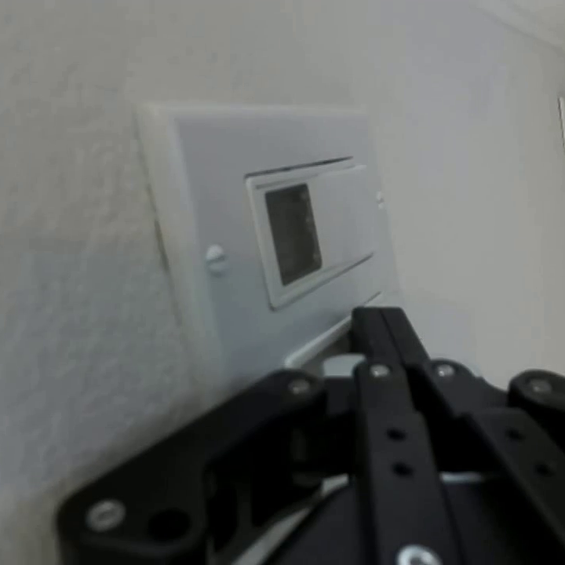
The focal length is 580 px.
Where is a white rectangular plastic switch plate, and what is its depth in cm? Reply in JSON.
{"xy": [262, 169], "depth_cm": 14.0}
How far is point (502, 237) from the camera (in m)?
0.401
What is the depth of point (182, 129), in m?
0.119
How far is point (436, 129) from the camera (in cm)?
28.8
